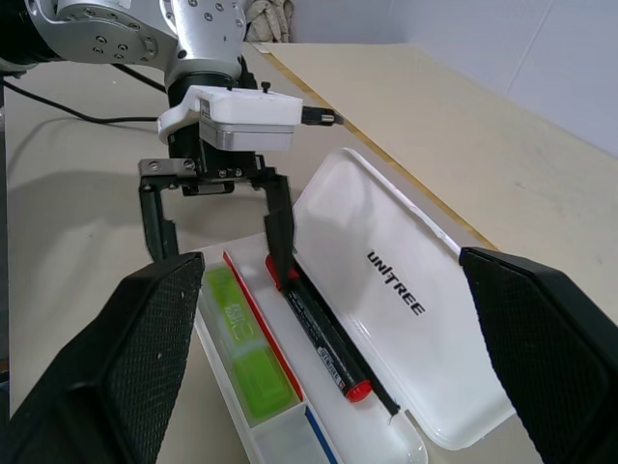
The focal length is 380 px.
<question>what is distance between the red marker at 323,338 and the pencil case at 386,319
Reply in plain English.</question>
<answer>Estimated: 44mm.</answer>
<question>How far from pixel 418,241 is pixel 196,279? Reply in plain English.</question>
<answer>Around 169mm, point to point.</answer>
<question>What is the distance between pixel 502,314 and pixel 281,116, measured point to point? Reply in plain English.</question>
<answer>Around 140mm, point to point.</answer>
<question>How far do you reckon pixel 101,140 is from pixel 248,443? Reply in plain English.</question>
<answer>About 338mm.</answer>
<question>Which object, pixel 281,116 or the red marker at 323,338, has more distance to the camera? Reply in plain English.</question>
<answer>the red marker at 323,338</answer>
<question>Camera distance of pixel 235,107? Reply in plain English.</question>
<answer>About 173mm from the camera.</answer>
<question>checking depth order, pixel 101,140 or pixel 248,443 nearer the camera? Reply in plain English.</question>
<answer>Pixel 248,443 is nearer the lens.</answer>
